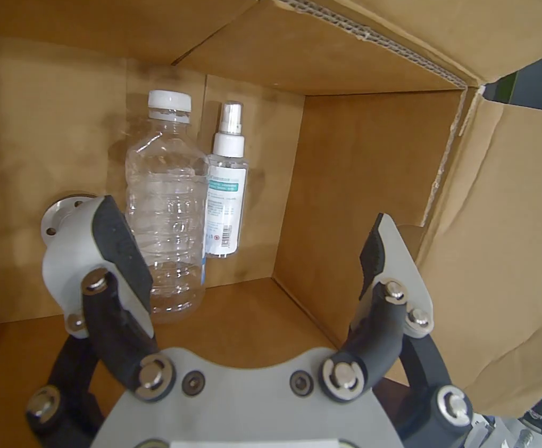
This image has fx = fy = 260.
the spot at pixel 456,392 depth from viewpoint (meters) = 0.07
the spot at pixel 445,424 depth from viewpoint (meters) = 0.07
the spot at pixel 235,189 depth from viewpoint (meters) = 0.22
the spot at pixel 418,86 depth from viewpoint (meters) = 0.17
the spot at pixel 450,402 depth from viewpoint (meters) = 0.07
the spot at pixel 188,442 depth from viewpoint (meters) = 0.05
